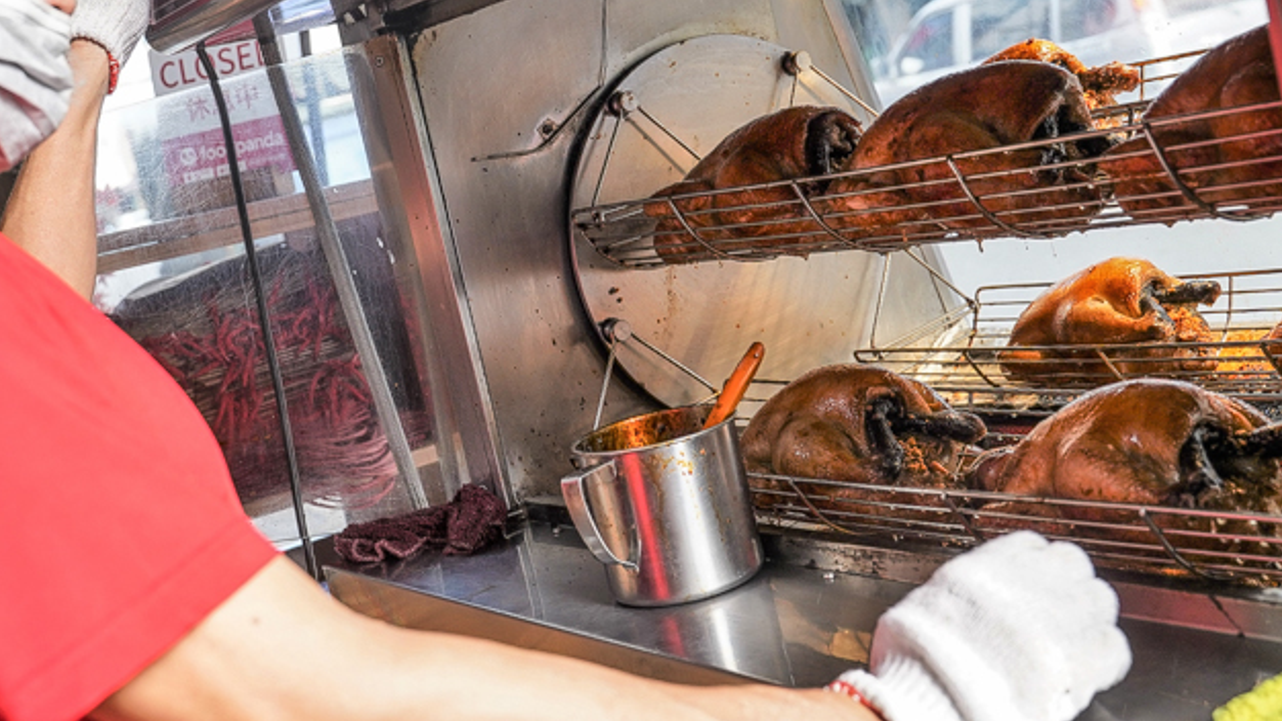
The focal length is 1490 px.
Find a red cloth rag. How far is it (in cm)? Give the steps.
Location: (429, 529)
Opposite edges: (336, 552), (506, 511)
Span in pixels = √((506 - 336)² + (552 - 511)²) = 175 px
True span ≈ 14.5 cm
Depth = focal length × true span / span in pixels = 1490 × 14.5 / 175 = 123.5 cm
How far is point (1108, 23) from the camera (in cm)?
131.5
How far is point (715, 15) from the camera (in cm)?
141.2
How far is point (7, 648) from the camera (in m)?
0.557
